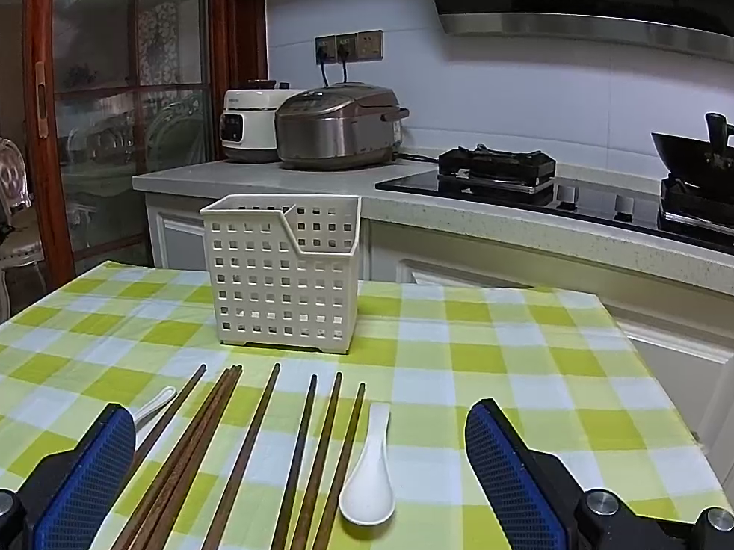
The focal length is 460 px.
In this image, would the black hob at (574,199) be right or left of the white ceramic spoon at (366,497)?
Right

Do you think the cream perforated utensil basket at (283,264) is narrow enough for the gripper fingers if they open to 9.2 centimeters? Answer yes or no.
No

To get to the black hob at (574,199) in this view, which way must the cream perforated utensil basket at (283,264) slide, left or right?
Right

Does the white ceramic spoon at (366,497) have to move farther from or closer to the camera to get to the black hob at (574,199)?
Farther

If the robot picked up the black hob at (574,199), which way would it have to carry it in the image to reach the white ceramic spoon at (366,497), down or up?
Down

